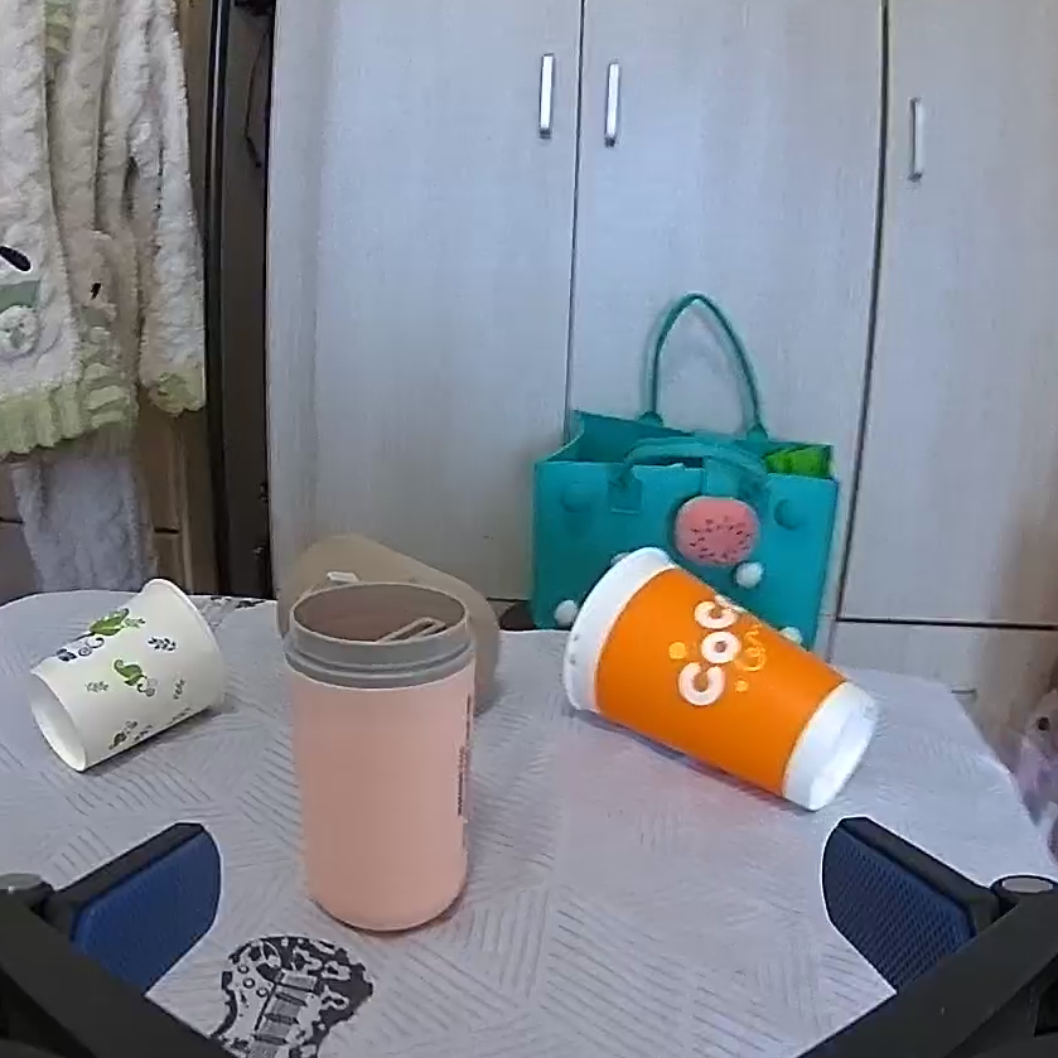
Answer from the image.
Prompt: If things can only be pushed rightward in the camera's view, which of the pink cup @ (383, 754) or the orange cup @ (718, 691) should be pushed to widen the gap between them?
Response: the orange cup

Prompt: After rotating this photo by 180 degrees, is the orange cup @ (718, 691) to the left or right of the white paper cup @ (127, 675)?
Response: left

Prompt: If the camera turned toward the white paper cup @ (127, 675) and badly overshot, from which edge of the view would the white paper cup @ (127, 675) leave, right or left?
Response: right

